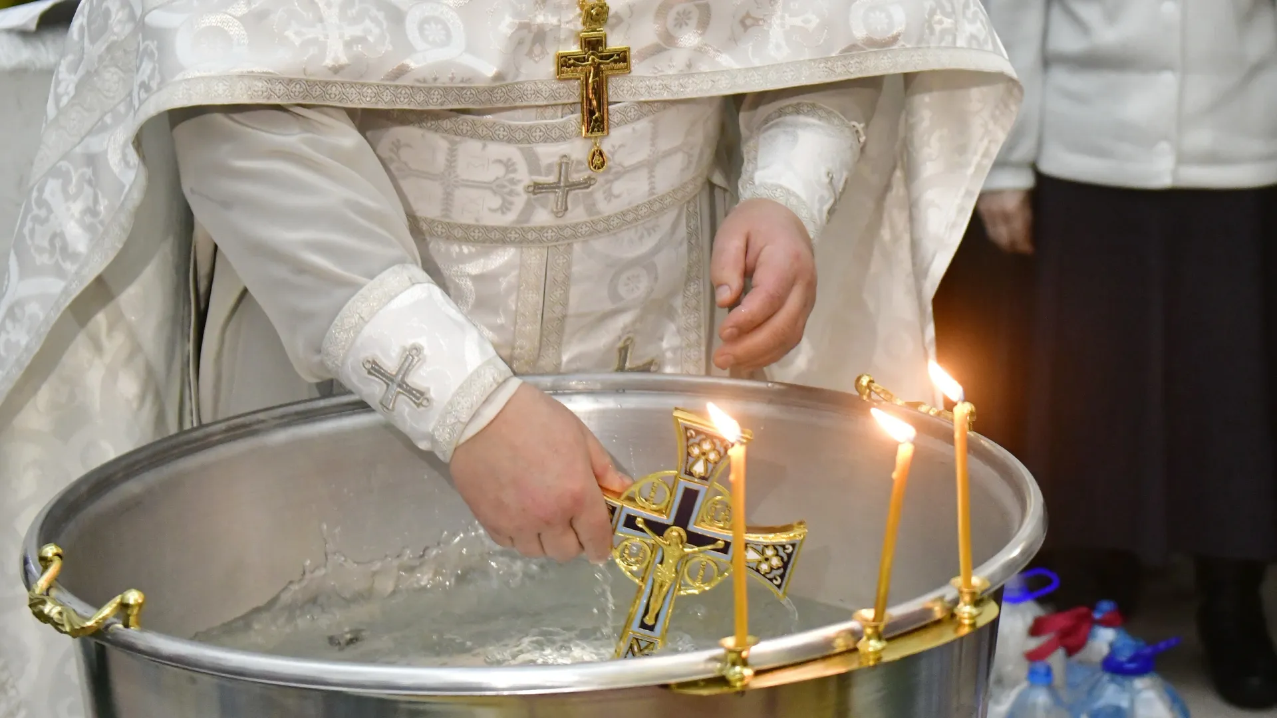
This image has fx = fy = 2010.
<question>Ignore everything else; how wide is the embroidered sleeve cuff @ (413, 357) in metres? Number only.</question>
<answer>0.12</answer>
<question>Ignore everything else; how wide is the crucifix figure @ (687, 537) in metres? Number only.</question>
<answer>0.13</answer>
<question>Give me the depth of the crucifix figure @ (687, 537). Answer in metres. Number only.</question>
<answer>1.32</answer>
<question>I want to know how far the blue bottle cap @ (1134, 655) is from the camera. Answer in metres. Number only.</question>
<answer>2.17</answer>
<question>Give an estimate of the overall length of the blue bottle cap @ (1134, 655). Answer in metres. Number only.</question>
<answer>0.09</answer>
